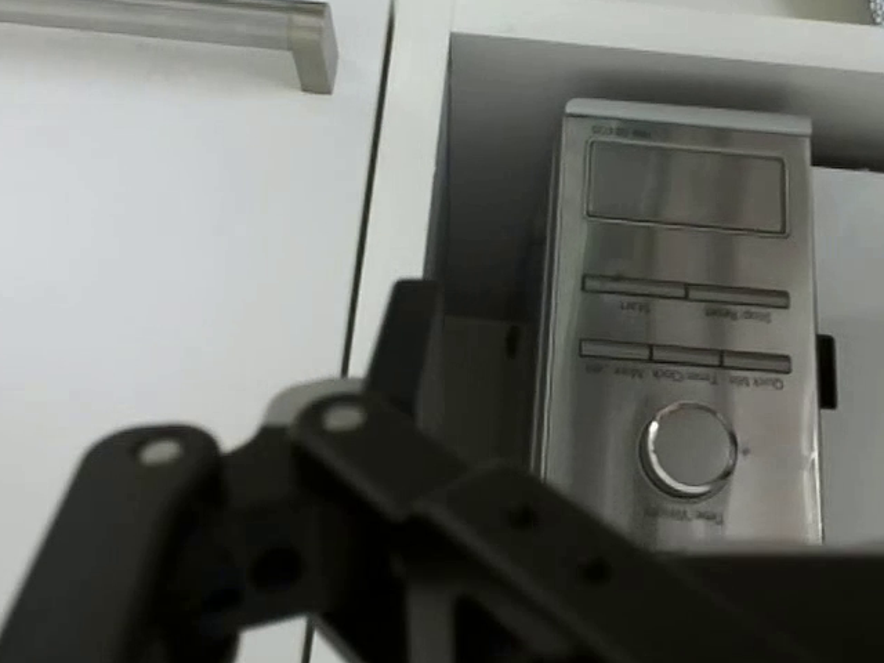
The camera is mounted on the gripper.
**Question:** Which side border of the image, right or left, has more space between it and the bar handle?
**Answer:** Right.

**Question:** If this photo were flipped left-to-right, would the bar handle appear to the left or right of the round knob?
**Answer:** Right.

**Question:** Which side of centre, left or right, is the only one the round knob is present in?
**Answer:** Right.

